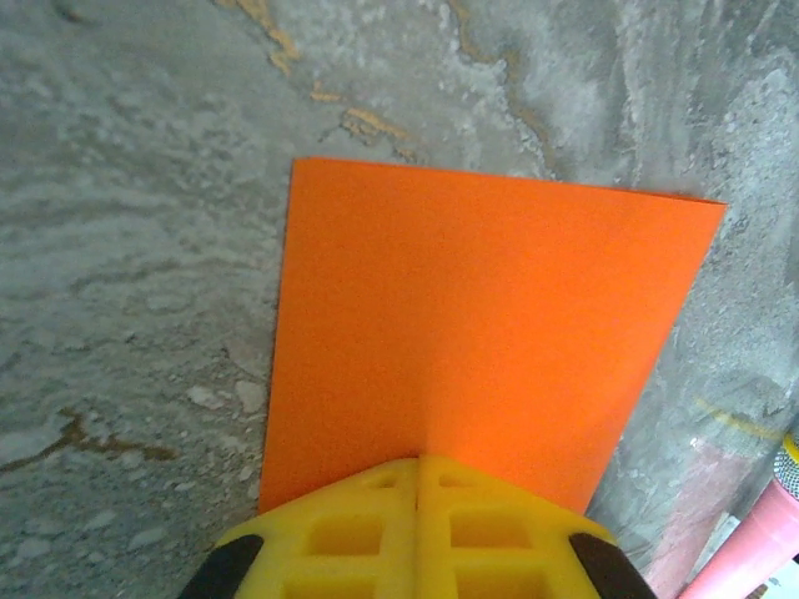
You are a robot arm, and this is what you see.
distance left right from fingers to the orange paper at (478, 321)?
right: 1.1 cm
To grab the pink toy microphone, do I steer left or right?
right
In the wrist camera image, does the gripper need to move up or down to point straight at the orange paper?
up
